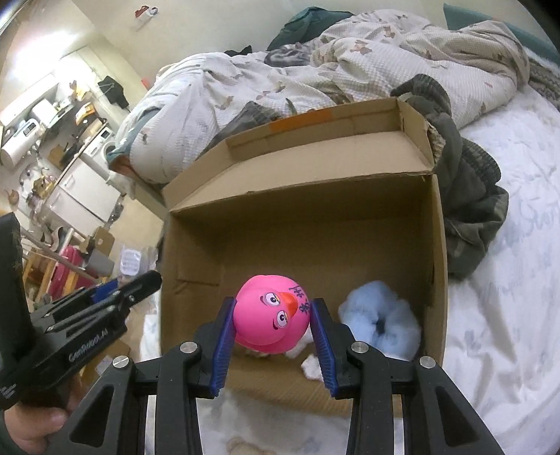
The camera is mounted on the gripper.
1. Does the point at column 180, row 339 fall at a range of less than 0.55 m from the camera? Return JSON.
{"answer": true}
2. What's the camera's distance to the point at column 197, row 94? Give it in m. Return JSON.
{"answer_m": 0.576}
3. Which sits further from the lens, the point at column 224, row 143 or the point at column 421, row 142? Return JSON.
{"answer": "point at column 224, row 143"}
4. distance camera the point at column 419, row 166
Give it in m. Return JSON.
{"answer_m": 0.150}
